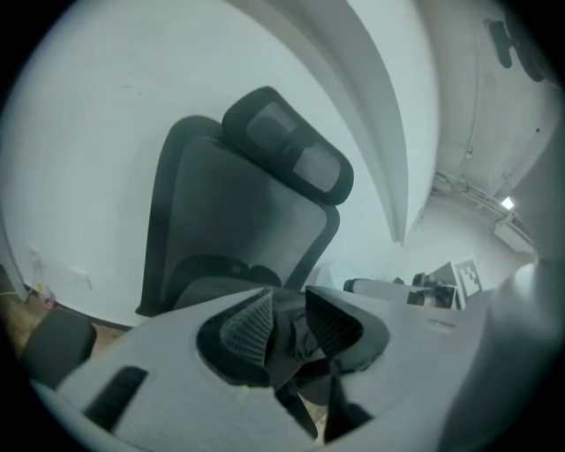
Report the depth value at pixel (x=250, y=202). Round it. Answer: 12 in
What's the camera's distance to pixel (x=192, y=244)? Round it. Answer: 10 in
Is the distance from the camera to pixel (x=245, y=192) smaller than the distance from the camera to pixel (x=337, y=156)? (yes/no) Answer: Yes
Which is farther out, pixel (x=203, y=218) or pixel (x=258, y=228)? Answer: Pixel (x=258, y=228)
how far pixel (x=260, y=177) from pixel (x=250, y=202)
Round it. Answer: 3 in
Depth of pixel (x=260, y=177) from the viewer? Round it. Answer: 12 in
